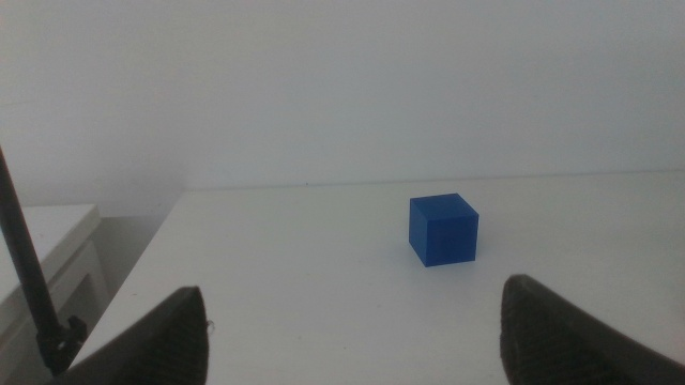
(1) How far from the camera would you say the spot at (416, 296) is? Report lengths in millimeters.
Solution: 426
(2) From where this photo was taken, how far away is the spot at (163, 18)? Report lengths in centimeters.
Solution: 55.9
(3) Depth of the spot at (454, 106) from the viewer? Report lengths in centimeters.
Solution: 60.9
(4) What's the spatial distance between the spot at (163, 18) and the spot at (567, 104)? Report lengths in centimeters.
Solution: 49.8
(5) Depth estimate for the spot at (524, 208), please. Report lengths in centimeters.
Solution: 57.0
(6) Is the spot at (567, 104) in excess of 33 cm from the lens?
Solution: yes
